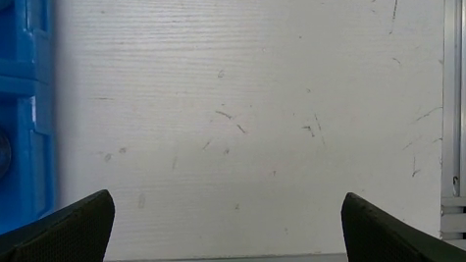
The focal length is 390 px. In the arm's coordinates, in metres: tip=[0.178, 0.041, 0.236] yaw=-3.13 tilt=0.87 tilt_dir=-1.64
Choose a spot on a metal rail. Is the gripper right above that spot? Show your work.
Metal rail: pixel (458, 64)
Where the gripper would land: (212, 168)
Gap right in the picture ≈ 0.273 m
Gap up in the picture ≈ 0.116 m
Picture right, in the arm's axes = (cos(yaw), sin(yaw)) = (cos(-3.13), sin(-3.13)) = (-1.000, -0.012)
Picture up, in the arm's axes = (-sin(yaw), cos(yaw)) = (0.012, -1.000)
Move = gap right * picture right + gap up * picture up = 0.273 * (-1.000, -0.012) + 0.116 * (0.012, -1.000) = (-0.272, -0.119) m
New position = tip + move = (0.178, 0.041) + (-0.272, -0.119) = (-0.094, -0.078) m
Length of the move = sqrt((-0.272)^2 + (-0.119)^2) = 0.297 m
Lined up (within 0.02 m)? 0.297 >= 0.02, so no
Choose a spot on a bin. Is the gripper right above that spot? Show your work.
Bin: pixel (34, 152)
Where the gripper would land: (212, 168)
Gap right in the picture ≈ -0.146 m
Gap up in the picture ≈ 0.015 m
Picture right, in the arm's axes = (cos(yaw), sin(yaw)) = (cos(-3.13), sin(-3.13)) = (-1.000, -0.012)
Picture up, in the arm's axes = (-sin(yaw), cos(yaw)) = (0.012, -1.000)
Move = gap right * picture right + gap up * picture up = -0.146 * (-1.000, -0.012) + 0.015 * (0.012, -1.000) = (0.146, -0.013) m
New position = tip + move = (0.178, 0.041) + (0.146, -0.013) = (0.324, 0.028) m
Length of the move = sqrt(0.146^2 + (-0.013)^2) = 0.147 m
Lined up (within 0.02 m)? 0.147 >= 0.02, so no
